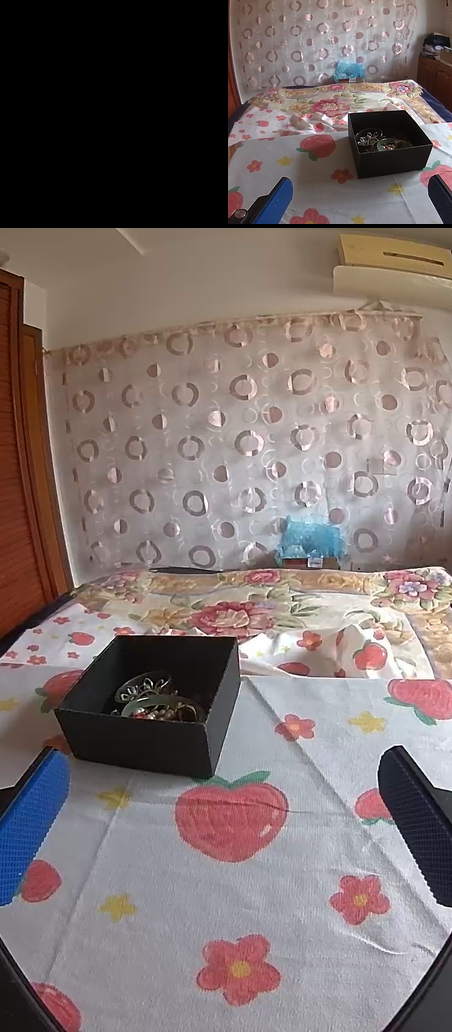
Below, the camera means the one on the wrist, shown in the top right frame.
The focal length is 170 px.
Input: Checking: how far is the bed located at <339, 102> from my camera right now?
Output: 1208 millimeters
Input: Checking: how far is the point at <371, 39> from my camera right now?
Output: 1960 millimeters
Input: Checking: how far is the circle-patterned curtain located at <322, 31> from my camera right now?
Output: 1864 millimeters
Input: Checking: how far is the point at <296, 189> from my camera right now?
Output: 245 millimeters
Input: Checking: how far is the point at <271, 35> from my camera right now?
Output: 1793 millimeters
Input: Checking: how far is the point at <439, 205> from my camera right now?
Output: 77 millimeters
